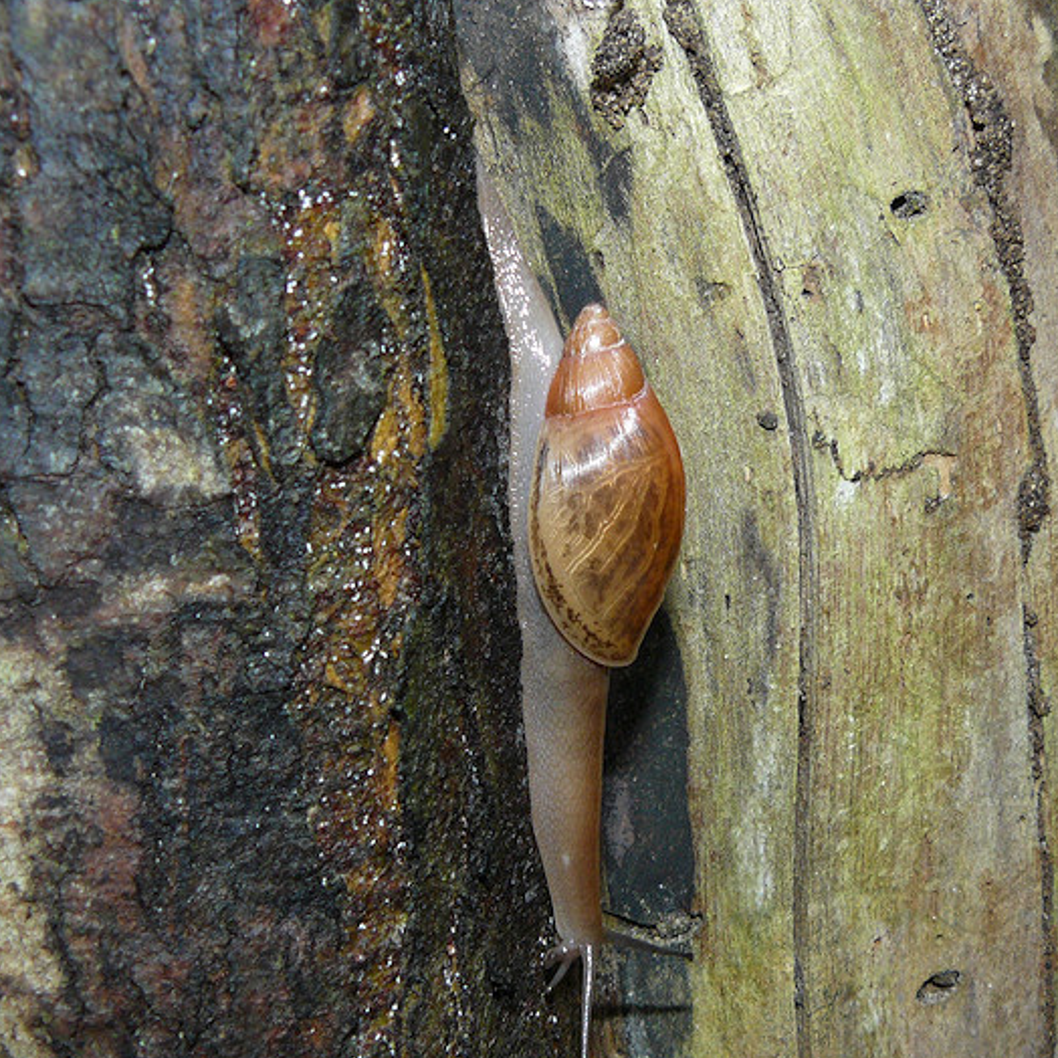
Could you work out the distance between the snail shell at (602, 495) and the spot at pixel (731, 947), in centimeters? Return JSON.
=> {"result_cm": 6.8}
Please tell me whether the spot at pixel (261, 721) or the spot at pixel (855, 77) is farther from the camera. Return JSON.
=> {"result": "spot at pixel (855, 77)"}
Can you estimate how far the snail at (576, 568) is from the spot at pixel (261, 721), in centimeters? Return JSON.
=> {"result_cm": 4.5}
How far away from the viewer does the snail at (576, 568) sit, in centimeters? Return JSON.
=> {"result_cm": 20.3}
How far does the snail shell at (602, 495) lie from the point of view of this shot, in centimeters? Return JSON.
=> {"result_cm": 20.0}
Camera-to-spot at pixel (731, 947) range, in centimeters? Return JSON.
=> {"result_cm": 22.4}
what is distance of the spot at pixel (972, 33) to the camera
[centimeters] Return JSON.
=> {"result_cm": 20.9}
